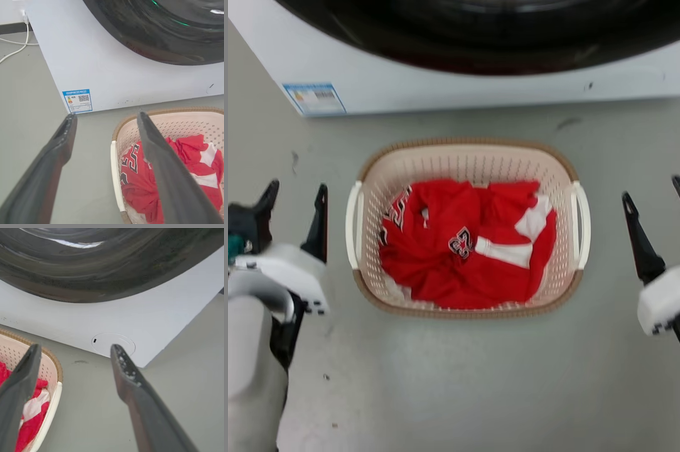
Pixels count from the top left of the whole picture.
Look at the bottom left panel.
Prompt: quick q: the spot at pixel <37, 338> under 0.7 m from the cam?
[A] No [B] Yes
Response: [B] Yes

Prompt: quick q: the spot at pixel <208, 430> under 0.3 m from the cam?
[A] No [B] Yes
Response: [A] No

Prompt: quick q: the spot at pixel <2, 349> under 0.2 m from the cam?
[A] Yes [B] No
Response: [B] No

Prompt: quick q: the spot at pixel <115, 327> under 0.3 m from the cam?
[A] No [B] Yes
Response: [A] No

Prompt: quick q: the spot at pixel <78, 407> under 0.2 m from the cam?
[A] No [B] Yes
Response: [A] No

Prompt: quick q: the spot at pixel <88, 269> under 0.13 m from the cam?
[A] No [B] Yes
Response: [A] No

